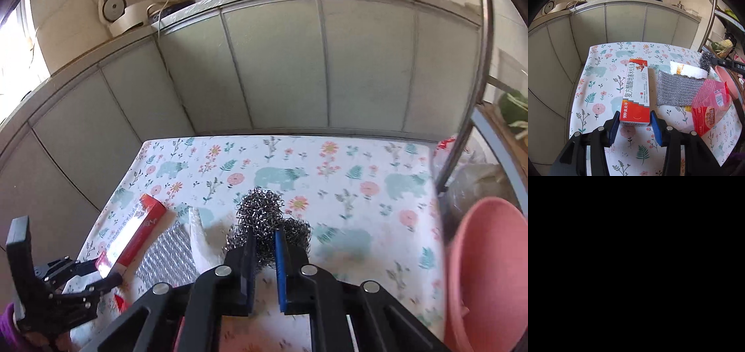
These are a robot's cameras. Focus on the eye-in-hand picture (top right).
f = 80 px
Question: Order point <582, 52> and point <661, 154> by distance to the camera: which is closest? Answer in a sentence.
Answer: Of the two, point <582, 52> and point <661, 154>, the one nearest the camera is point <661, 154>.

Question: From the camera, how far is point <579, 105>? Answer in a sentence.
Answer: The distance between the camera and point <579, 105> comes out to 12.4 cm.

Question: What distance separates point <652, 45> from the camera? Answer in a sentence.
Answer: The distance between the camera and point <652, 45> comes out to 26.6 cm.

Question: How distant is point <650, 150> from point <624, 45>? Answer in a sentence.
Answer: A string stretched from point <624, 45> to point <650, 150> would measure 29.1 cm.

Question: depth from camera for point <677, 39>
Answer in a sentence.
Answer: In camera coordinates, point <677, 39> has a depth of 83.2 cm.

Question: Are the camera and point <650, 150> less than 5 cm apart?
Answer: No

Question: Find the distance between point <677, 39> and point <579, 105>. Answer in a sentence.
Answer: Going straight from point <677, 39> to point <579, 105> covers 118.7 cm.

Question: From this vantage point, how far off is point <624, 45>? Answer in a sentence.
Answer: By my estimate, point <624, 45> is 24.9 cm from the camera.

